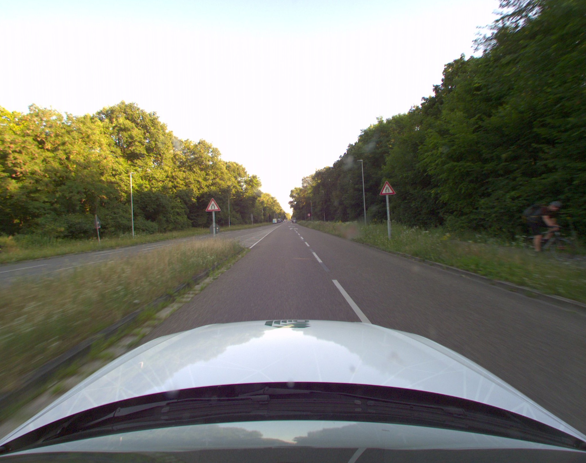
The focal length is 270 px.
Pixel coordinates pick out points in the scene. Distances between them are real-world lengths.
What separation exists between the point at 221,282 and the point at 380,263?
555 cm

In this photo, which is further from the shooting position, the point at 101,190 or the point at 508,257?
the point at 101,190

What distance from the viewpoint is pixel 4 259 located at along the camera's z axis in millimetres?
15051

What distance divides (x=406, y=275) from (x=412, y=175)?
13960mm

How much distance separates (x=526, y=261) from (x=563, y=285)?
2.22 metres

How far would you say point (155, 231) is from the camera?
139 ft

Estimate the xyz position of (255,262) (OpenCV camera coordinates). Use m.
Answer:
(-1.40, 1.12, 10.09)

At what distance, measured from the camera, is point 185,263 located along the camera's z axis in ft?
22.9

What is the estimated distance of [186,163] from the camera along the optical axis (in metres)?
57.8

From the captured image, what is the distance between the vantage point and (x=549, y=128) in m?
9.88

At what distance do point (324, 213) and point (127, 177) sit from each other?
44688mm

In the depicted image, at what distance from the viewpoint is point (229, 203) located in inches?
2726

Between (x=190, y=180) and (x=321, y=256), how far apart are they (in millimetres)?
45655

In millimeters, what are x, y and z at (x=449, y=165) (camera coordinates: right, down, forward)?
(8127, -3451, 14330)

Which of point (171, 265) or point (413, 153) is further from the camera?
point (413, 153)

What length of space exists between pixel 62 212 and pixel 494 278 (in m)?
39.3

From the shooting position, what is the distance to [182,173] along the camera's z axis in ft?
159

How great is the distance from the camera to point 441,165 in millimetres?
14788

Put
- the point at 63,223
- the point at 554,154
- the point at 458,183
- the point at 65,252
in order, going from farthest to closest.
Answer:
the point at 63,223
the point at 65,252
the point at 458,183
the point at 554,154

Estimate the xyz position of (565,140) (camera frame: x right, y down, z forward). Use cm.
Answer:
(997, -330, 1018)

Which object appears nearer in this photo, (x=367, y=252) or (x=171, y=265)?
(x=171, y=265)

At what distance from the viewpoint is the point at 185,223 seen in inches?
1990

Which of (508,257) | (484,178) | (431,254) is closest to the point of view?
(508,257)
